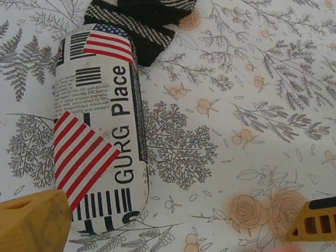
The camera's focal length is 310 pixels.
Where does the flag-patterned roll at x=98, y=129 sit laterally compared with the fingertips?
Left by 0.08m
